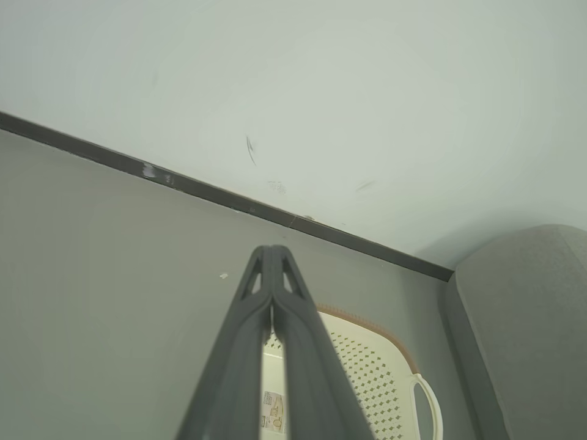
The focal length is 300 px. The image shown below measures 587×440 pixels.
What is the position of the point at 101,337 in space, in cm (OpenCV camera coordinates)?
(-28.6, 17.6, 43.0)

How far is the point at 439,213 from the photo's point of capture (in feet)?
2.26

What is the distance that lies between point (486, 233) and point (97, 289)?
0.81 metres

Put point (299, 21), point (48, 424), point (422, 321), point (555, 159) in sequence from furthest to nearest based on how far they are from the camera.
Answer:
1. point (422, 321)
2. point (555, 159)
3. point (299, 21)
4. point (48, 424)

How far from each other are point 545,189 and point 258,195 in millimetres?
595

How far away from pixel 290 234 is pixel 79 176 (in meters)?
0.47

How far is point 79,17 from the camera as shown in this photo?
442 mm

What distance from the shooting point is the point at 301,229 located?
74.9cm

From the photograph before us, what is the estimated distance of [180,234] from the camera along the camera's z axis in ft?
1.98

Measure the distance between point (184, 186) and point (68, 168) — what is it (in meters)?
0.24

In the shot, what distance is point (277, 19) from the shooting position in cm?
43.6

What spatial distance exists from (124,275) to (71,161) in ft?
1.00

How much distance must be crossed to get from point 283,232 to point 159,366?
1.262 ft

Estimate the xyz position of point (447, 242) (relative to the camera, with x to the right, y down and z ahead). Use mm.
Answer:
(377, 56, 753)

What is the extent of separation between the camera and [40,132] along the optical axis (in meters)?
0.59

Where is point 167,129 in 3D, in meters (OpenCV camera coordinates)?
(-0.253, -0.183, 0.583)

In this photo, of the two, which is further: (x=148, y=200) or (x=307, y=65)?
(x=148, y=200)

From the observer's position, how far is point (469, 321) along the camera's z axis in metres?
0.63

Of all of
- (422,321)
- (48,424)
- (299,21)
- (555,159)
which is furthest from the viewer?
(422,321)

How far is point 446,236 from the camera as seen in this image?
0.74 meters

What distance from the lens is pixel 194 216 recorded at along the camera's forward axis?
2.126 ft

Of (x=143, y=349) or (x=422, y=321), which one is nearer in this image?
(x=143, y=349)
